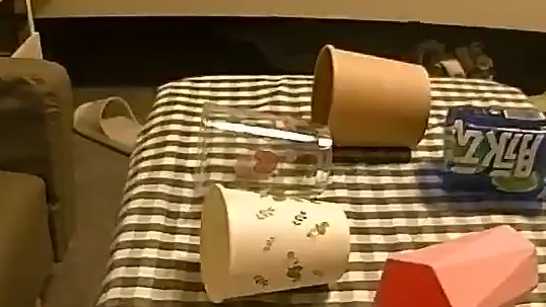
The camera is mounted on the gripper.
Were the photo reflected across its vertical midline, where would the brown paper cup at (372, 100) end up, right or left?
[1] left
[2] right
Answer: [1] left
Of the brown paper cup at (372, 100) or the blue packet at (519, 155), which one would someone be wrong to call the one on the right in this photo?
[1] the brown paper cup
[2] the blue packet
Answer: [1] the brown paper cup
